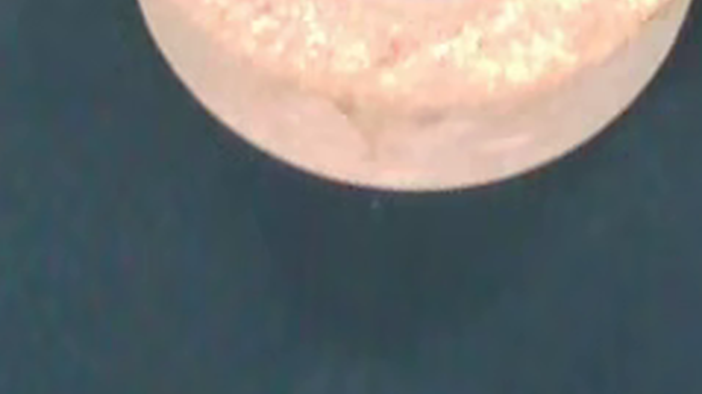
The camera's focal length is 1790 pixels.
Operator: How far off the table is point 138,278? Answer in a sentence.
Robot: It's 0.0cm up.
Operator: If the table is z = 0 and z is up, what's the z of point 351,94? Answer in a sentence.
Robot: It's 2.6cm up.
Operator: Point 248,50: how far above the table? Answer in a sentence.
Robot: Its height is 2.7cm.
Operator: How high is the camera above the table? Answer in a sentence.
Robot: The camera is at 21.9cm.
